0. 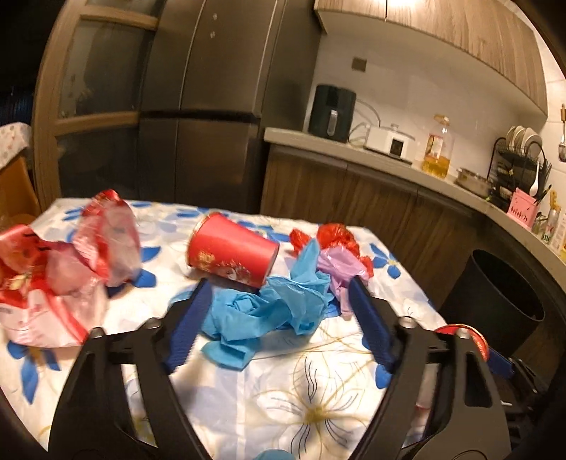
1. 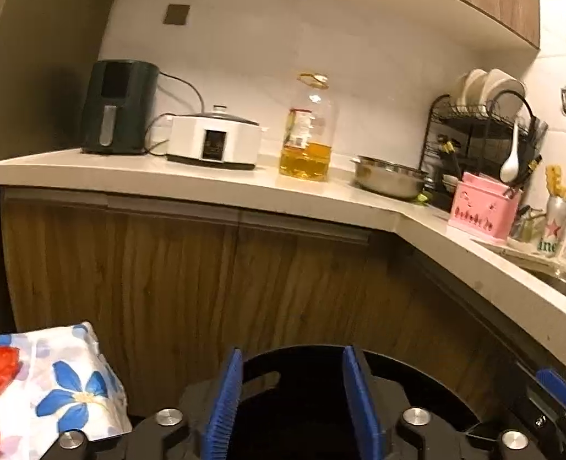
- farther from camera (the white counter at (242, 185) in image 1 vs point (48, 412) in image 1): white counter at (242, 185) in image 1
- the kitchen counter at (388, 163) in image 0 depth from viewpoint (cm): 68
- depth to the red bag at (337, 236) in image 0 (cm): 30
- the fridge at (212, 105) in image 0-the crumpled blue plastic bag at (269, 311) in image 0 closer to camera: crumpled blue plastic bag
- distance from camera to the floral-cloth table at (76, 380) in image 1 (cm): 28
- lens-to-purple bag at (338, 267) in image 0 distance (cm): 23
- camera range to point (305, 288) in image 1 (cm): 75
